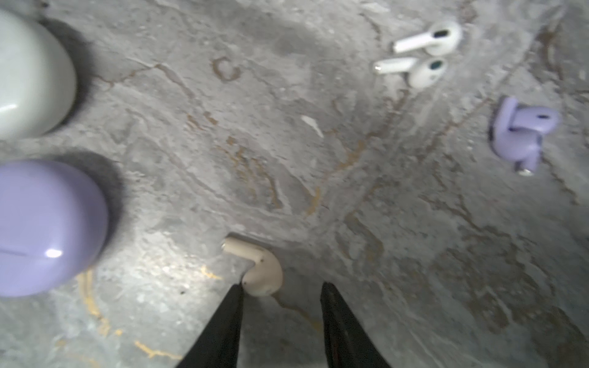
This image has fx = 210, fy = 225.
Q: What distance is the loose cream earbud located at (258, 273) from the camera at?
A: Approximately 99 mm
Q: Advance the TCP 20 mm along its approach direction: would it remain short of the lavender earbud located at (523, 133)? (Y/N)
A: Y
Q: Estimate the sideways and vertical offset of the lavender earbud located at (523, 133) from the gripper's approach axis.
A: Right: 119 mm, then up: 61 mm
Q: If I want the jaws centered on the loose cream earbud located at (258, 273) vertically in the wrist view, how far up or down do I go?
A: Up: 5 mm
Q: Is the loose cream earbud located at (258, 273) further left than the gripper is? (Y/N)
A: Y
